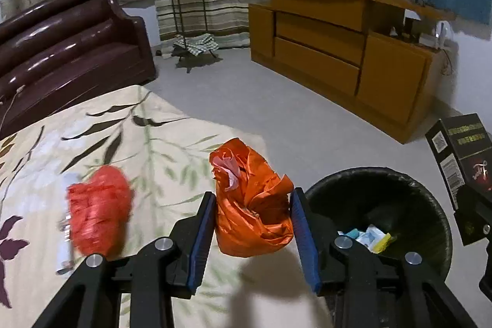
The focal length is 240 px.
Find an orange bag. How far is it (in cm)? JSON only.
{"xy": [254, 224], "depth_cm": 9.8}
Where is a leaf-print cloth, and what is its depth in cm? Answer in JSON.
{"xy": [254, 324], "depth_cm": 12.0}
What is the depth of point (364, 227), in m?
0.40
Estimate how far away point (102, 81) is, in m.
1.41
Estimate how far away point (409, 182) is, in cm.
31.4
